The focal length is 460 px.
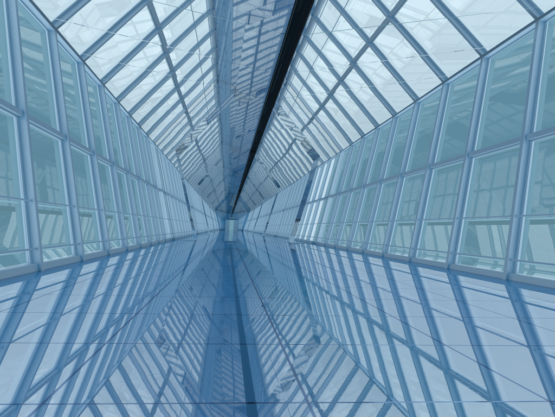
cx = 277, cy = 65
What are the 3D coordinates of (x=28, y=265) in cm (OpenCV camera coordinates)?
(-333, 268, 615)

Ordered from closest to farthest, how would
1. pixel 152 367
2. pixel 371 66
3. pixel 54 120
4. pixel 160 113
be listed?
pixel 152 367 < pixel 371 66 < pixel 160 113 < pixel 54 120

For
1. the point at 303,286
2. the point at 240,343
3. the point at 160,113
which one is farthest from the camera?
the point at 160,113

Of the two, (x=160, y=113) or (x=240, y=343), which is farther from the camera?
(x=160, y=113)

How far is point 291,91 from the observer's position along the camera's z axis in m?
10.6

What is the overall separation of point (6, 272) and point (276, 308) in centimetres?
364

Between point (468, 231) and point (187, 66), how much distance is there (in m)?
28.2

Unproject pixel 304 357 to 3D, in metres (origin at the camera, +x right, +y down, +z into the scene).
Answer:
(0.15, 1.56, 2.45)

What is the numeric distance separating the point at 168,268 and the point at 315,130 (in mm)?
9397

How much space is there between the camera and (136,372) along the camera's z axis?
2118 mm

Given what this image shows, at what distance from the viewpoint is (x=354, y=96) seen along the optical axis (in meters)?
12.2

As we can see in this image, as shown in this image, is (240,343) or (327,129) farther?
(327,129)

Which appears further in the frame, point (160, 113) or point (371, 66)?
point (160, 113)

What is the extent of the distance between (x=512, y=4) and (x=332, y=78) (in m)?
3.89

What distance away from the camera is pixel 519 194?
7484 millimetres

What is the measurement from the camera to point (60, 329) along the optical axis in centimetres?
292

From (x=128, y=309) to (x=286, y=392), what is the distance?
7.40 ft

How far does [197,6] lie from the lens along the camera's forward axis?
7069mm

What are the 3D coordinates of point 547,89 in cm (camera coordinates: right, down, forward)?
(2444, 217, 4151)

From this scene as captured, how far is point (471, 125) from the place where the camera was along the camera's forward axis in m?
9.89

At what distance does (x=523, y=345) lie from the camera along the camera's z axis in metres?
2.85

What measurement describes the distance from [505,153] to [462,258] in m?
10.4

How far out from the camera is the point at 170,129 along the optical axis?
18.0 m
